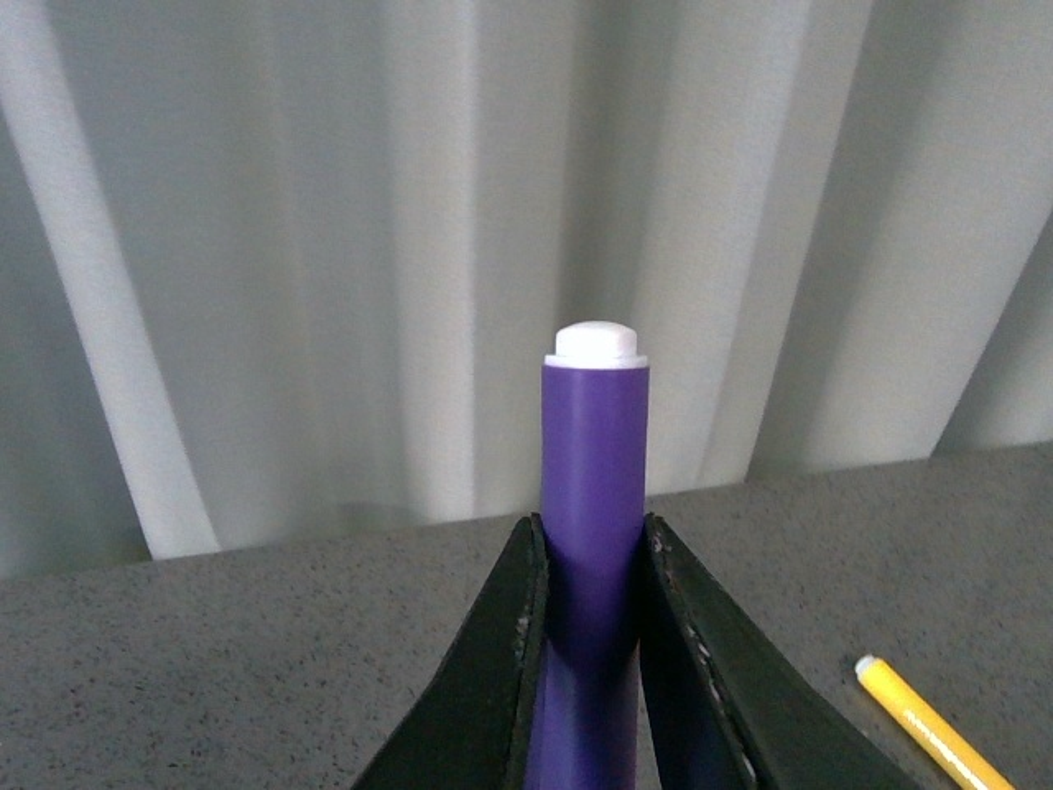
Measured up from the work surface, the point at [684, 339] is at 5 in.
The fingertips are 9 in off the work surface.
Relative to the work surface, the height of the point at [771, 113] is 10 in.
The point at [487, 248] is 7 in above the work surface.
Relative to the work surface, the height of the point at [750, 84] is 11 in.
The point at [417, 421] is 3 in above the work surface.
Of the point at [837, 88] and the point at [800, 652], the point at [800, 652] is lower.
